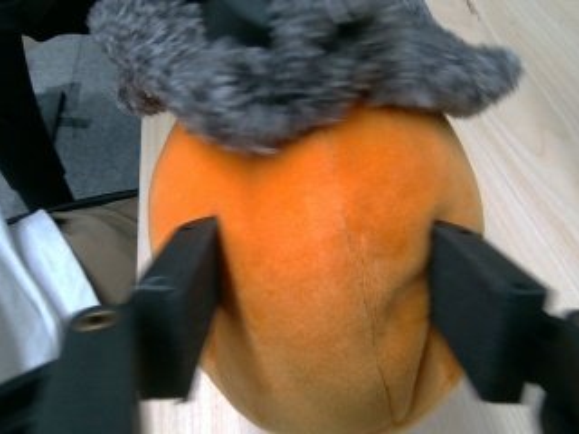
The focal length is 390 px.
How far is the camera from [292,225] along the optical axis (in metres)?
0.080

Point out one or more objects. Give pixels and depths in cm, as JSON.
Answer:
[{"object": "orange plush ball", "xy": [332, 181], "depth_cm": 9.6}, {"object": "grey cloth", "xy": [304, 73], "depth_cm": 7.6}]

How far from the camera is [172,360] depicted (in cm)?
6.9

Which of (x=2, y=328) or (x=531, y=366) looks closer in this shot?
(x=531, y=366)

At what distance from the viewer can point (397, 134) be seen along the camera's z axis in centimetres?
8.5

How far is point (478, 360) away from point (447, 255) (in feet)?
0.068

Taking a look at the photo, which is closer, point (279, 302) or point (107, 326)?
point (107, 326)

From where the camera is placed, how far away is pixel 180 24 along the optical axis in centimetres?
10.2

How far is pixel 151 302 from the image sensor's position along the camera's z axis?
0.066 m

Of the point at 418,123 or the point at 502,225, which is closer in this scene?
the point at 418,123

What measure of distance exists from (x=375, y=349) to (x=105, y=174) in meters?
1.215

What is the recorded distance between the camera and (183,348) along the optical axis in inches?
2.71

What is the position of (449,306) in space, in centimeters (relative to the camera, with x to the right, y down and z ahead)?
(3.3, 1.9, 8.2)

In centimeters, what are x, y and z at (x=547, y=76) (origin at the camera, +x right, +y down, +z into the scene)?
(17.5, -9.6, 26.9)

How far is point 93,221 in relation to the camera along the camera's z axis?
0.320 m

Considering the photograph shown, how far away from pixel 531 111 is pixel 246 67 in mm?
243

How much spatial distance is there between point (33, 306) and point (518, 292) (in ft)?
0.936

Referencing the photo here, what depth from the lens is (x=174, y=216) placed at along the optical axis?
0.317 ft
